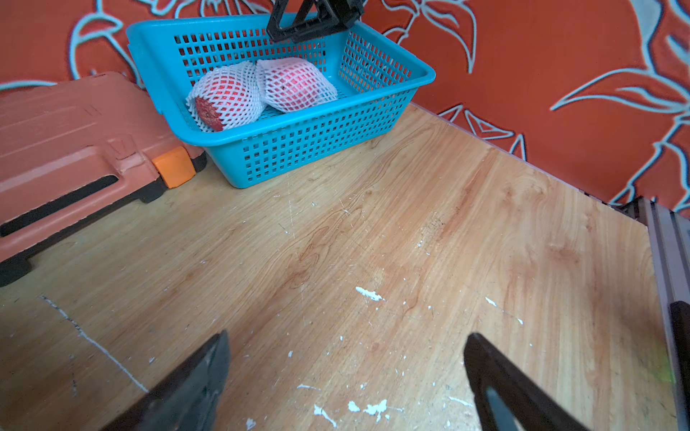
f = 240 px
| how much farther the spot at pixel column 460, row 288 is than the spot at pixel column 229, row 395 | 3.3 in |
| more remote of the spot at pixel column 472, row 193 and the spot at pixel column 332, row 329 | the spot at pixel column 472, row 193 |
| the spot at pixel column 222, row 267 camera distance | 9.8 in |
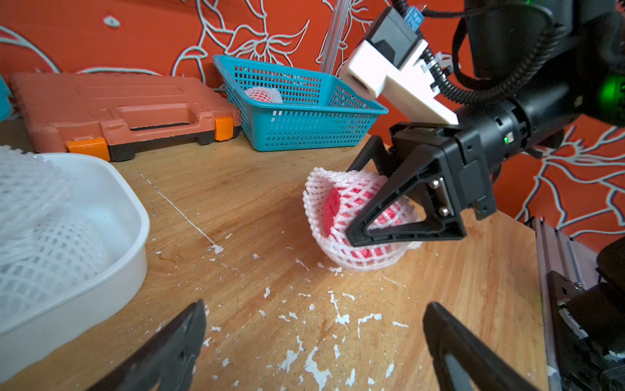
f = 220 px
| how much farther the spot at pixel column 372, row 314 is than the spot at pixel column 422, row 83 | 3.5 in |
| more remote of the spot at pixel column 193, row 353 and the spot at pixel column 328, row 62 | the spot at pixel column 328, row 62 |
| the spot at pixel column 360, row 331 camera distance | 8.9 in |
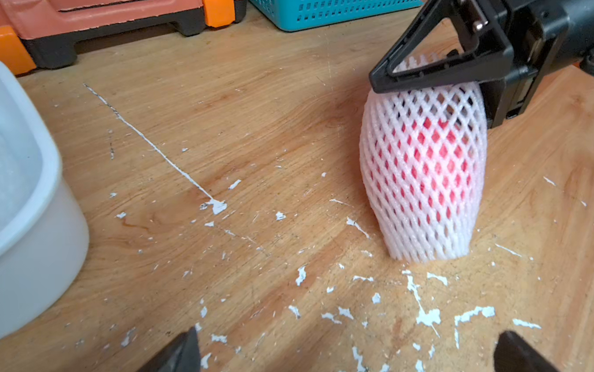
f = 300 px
| how much farther the spot at pixel column 122, row 140 is than the spot at pixel column 367, row 326 | 3.2 in |
| more remote of the spot at pixel column 293, row 18 and the spot at pixel column 493, row 321 | the spot at pixel column 293, row 18 |
| the spot at pixel column 406, row 109 camera distance | 6.7 in |
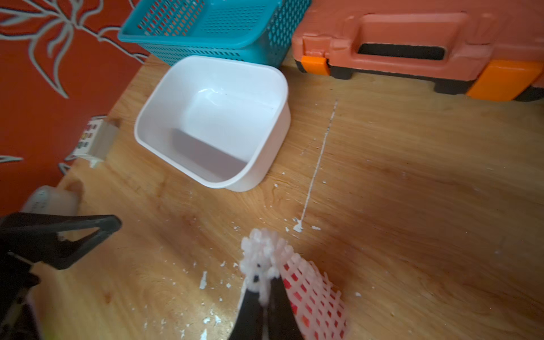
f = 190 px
| more remote of the spot at pixel column 288, row 191 and the spot at pixel column 92, row 225 | the spot at pixel column 288, row 191 |
| the spot at pixel column 110, row 11 camera distance | 18.8 in |
